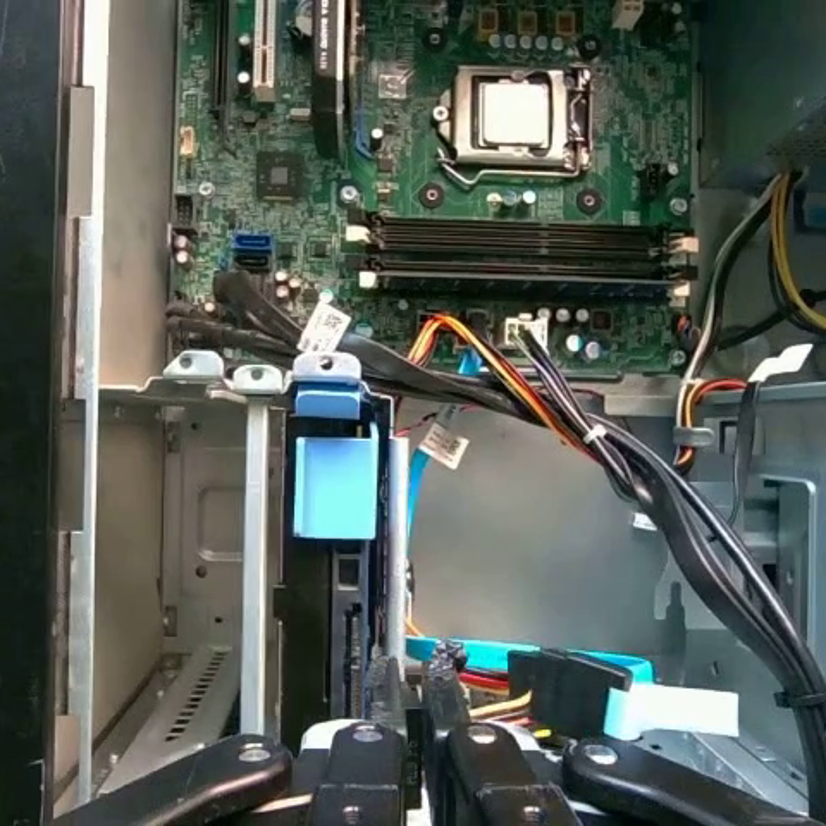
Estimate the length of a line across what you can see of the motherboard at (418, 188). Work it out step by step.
Real size ≈ 24.5 cm
Endpoints: (174, 188), (692, 188)
Size in the image = 692 − 174 = 518 px
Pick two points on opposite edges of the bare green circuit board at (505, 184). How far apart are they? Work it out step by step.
Real size ≈ 24.4 cm
Endpoints: (176, 174), (690, 190)
Size in the image = √((690 − 176)² + (190 − 174)²) = 514 px
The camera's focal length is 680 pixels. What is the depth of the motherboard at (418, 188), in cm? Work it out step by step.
Depth = focal length × real size / size in the image = 680 × 24.5 / 518 = 32.2 cm
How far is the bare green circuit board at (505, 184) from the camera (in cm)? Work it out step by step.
Depth = focal length × real size / size in the image = 680 × 24.4 / 514 = 32.3 cm
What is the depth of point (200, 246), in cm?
31.3
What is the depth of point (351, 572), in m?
0.181
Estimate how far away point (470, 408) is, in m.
0.335
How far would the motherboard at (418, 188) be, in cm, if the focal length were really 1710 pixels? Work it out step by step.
Depth = focal length × real size / size in the image = 1710 × 24.5 / 518 = 80.9 cm
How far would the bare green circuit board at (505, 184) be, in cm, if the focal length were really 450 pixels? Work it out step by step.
Depth = focal length × real size / size in the image = 450 × 24.4 / 514 = 21.4 cm
